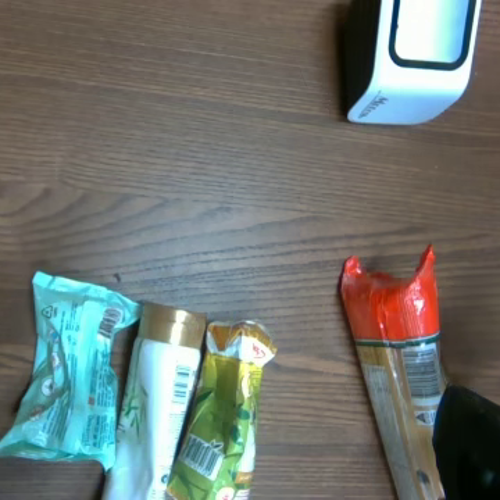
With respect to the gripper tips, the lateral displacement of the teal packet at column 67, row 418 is two centimetres to the left.
